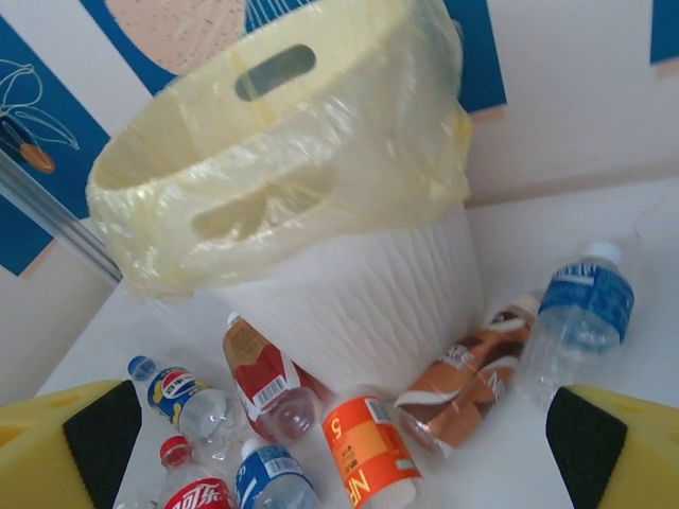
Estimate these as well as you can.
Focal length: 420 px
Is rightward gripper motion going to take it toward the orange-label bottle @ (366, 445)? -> yes
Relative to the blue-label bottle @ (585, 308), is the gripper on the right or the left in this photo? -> left
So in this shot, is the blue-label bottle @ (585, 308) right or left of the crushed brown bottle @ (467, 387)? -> right
